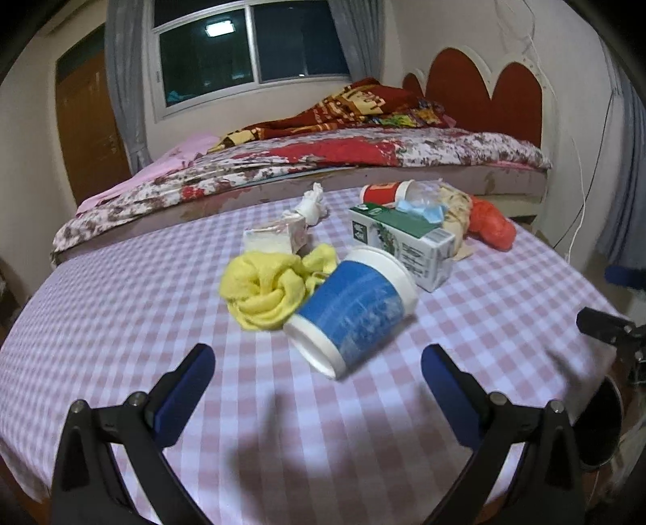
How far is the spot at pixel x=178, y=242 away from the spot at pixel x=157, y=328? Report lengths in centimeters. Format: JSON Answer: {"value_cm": 22.1}
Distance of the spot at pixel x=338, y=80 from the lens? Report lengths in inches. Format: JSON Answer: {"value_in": 59.7}
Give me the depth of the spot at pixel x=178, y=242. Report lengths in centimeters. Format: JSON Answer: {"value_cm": 39.5}
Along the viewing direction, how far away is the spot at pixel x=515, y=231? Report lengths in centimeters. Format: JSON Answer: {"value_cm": 24.8}
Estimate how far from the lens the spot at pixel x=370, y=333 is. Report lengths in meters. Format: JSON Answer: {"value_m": 0.154}
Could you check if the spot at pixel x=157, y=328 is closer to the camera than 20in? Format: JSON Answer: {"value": true}
